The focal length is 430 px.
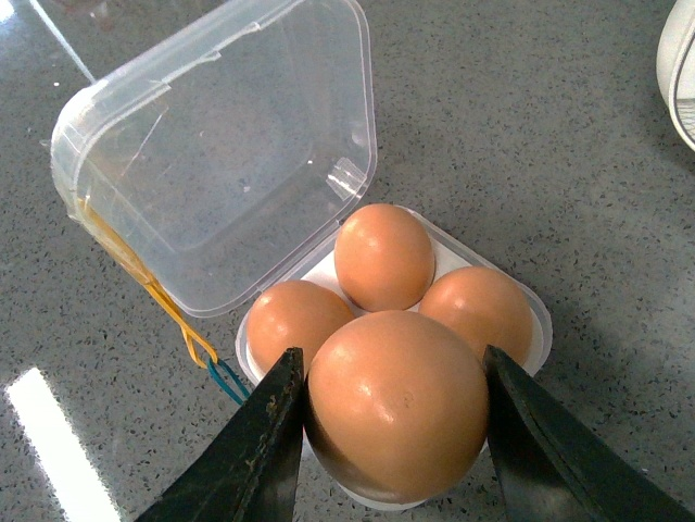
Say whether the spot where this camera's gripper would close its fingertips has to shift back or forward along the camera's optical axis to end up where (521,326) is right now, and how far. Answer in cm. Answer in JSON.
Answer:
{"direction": "forward", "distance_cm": 4.7}

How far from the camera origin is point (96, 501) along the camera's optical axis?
19.5 centimetres

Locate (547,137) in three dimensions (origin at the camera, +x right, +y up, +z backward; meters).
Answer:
(0.122, 0.079, -0.263)

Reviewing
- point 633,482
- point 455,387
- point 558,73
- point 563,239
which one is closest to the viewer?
point 633,482

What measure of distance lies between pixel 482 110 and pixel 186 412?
0.25 meters

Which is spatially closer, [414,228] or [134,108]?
[134,108]

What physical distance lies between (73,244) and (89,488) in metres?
0.16

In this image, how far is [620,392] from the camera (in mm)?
184

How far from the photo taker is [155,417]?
0.688 ft

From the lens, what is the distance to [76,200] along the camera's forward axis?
0.11 meters

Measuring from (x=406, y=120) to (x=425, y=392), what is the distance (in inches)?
9.68

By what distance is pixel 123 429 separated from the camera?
0.688 ft

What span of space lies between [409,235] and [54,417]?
7.95 inches

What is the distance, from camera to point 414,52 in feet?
1.08

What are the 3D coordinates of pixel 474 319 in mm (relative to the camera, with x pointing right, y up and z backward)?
(42, -18, -146)

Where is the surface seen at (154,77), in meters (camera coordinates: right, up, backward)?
(-0.048, 0.046, -0.106)

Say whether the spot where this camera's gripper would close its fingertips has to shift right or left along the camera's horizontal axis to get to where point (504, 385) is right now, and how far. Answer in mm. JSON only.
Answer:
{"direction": "right", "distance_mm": 22}

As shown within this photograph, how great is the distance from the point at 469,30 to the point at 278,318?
291 mm

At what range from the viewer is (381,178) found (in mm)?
271

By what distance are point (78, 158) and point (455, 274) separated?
0.12 metres

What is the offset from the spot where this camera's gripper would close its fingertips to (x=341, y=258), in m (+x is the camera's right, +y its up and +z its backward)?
(-0.011, 0.026, -0.079)

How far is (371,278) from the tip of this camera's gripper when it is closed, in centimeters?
7.3

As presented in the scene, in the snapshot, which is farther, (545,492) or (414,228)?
(414,228)

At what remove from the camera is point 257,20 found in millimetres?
118

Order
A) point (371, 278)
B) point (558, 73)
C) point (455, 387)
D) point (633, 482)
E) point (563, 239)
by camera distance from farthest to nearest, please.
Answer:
1. point (558, 73)
2. point (563, 239)
3. point (371, 278)
4. point (455, 387)
5. point (633, 482)

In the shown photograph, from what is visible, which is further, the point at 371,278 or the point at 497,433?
the point at 371,278

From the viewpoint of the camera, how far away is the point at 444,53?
12.68 inches
